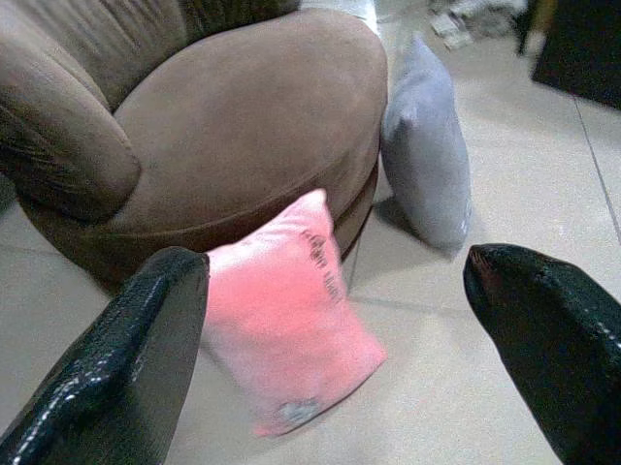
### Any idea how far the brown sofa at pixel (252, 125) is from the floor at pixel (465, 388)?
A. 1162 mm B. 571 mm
B

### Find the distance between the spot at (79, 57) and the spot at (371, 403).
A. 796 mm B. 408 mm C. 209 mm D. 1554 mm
A

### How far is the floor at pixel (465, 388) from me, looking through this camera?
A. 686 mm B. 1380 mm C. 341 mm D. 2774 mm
A

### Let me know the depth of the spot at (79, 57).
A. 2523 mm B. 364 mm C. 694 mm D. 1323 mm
C

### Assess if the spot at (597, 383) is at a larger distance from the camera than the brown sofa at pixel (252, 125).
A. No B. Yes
A

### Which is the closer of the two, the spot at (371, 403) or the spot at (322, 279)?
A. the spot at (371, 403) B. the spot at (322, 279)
B

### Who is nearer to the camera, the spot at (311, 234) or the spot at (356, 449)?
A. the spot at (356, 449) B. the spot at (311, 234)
B

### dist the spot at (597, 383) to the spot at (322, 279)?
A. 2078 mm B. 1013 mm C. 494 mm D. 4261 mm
C

